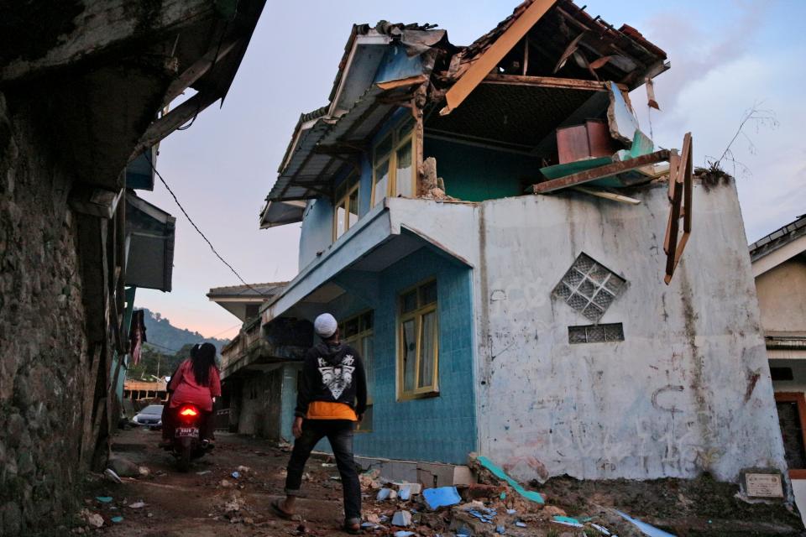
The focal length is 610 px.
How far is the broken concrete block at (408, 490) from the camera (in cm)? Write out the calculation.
Endpoints: (396, 491), (421, 488)
Physical size ≈ 30.9 cm
Size in the image = √((421 − 396)² + (491 − 488)²) = 25 px
Distance from the camera = focal length × physical size / size in the image = 610 × 30.9 / 25 = 754.0 cm
